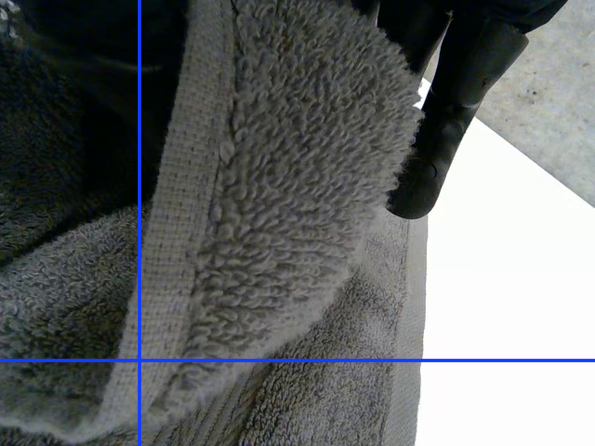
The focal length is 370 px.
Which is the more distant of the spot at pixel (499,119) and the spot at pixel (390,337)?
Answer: the spot at pixel (499,119)
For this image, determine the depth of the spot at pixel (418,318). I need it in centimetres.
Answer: 20.4 cm
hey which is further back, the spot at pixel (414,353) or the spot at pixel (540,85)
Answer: the spot at pixel (540,85)
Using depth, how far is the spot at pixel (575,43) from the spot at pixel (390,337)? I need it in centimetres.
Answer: 57.3 cm
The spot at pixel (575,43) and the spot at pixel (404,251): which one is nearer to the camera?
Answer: the spot at pixel (404,251)
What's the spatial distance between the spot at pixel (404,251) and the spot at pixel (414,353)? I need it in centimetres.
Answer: 7.1 cm
